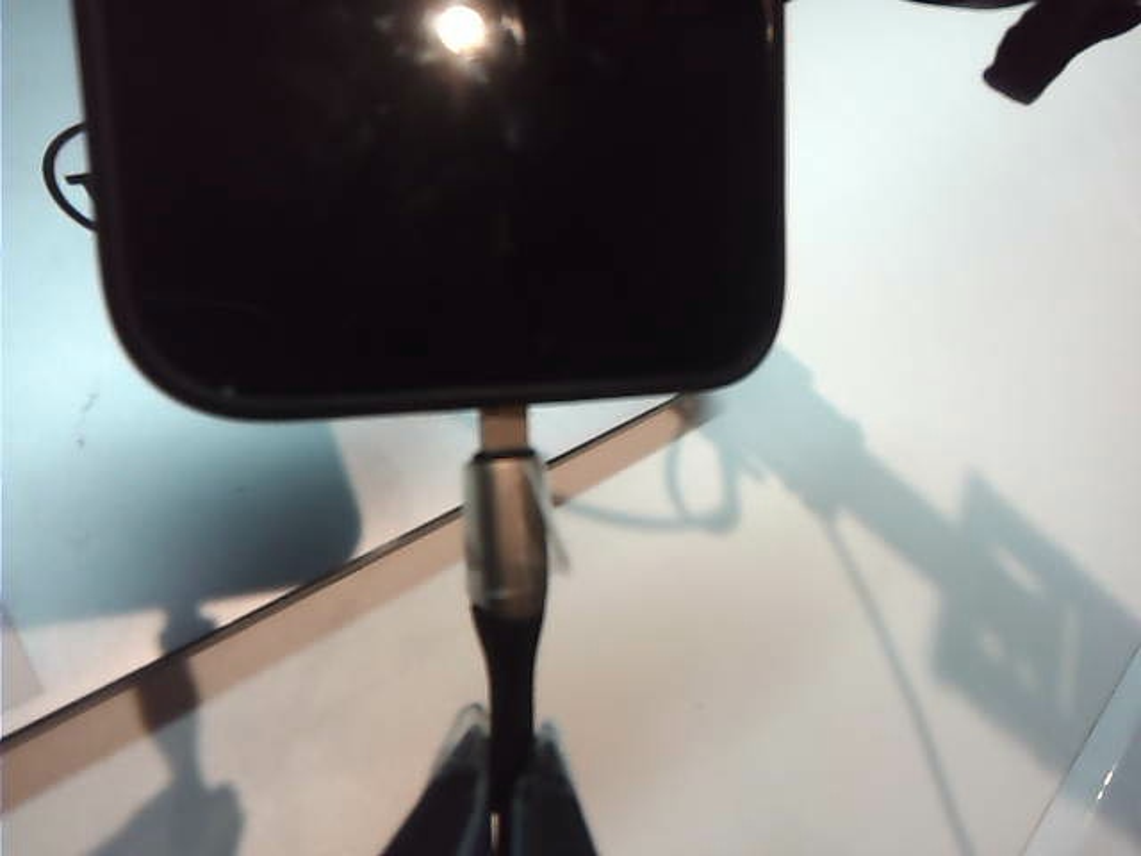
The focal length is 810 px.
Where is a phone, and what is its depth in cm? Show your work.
Position in the image: (375, 205)
Endpoints: (97, 209), (783, 209)
Apparent span = 783 − 97 = 686 px
Actual span ≈ 7.4 cm
Distance from the camera = focal length × actual span ÷ apparent span = 810 × 7.4 ÷ 686 = 8.7 cm
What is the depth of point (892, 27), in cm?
53.7
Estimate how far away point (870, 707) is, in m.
0.276
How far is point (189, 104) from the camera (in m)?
0.074
